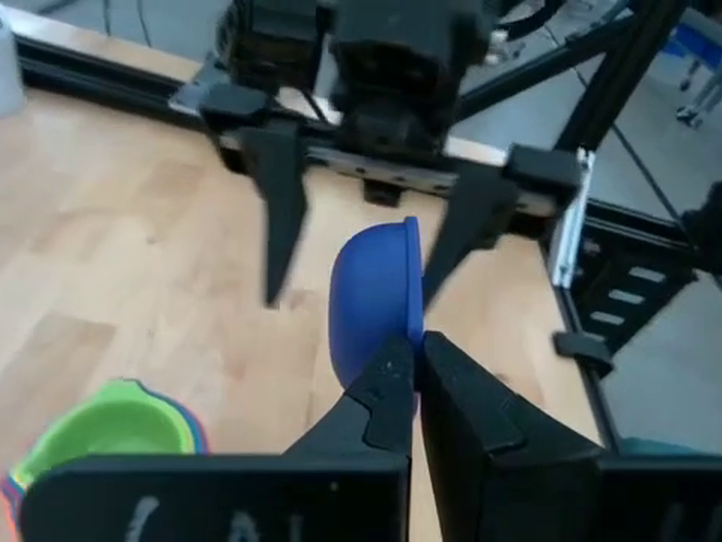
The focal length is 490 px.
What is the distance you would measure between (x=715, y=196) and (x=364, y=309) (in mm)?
667

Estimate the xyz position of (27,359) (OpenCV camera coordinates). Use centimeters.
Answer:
(-21.2, 5.6, 31.0)

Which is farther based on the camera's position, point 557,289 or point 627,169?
point 627,169

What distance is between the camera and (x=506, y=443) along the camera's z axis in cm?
6.0

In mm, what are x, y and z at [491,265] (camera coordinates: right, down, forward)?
(138, -6, 517)

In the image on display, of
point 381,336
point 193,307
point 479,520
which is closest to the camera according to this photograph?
point 479,520

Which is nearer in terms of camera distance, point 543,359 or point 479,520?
point 479,520

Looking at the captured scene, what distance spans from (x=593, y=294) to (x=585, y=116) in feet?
0.83

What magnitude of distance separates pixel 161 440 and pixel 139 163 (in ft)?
1.11

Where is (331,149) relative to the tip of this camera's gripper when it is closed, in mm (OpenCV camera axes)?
(-26, -80, 131)

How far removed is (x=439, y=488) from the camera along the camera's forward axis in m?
0.08

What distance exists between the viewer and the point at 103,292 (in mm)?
362

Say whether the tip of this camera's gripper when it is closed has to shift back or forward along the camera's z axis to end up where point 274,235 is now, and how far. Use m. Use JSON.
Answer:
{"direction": "forward", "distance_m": 0.121}

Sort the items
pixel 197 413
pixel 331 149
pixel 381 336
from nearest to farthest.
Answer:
1. pixel 381 336
2. pixel 331 149
3. pixel 197 413

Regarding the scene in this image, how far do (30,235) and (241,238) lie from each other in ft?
0.54

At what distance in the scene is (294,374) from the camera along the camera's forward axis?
13.90 inches

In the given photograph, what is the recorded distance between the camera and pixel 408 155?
0.769ft

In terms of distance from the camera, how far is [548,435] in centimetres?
6.1

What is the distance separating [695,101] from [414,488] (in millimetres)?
5272

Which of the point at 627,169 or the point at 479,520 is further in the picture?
the point at 627,169

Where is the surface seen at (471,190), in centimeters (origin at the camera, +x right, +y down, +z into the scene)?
(4.9, -3.6, 21.7)

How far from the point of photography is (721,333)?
2.03m

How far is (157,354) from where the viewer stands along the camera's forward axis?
1.104ft

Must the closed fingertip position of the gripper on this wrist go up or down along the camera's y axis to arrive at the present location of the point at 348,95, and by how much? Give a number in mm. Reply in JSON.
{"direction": "up", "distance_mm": 103}

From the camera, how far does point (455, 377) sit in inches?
3.18

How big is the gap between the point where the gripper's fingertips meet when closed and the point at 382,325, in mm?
12

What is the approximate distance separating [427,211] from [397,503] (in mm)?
533
